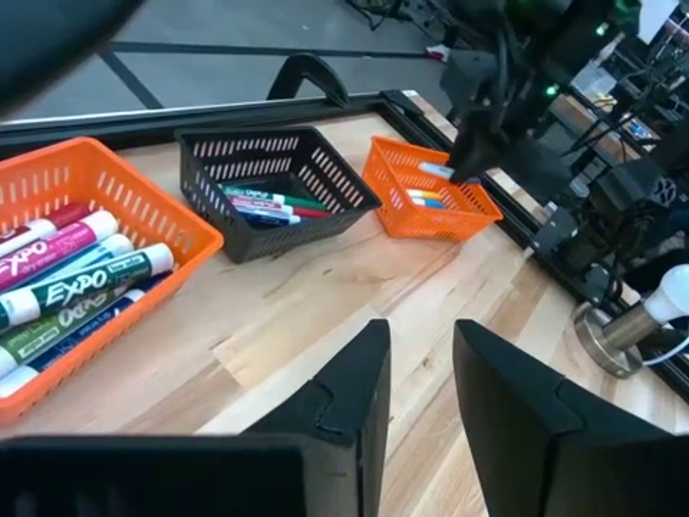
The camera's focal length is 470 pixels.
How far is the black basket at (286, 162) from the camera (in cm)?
42.4
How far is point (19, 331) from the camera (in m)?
0.236
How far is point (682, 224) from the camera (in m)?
1.828
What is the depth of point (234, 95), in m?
2.163
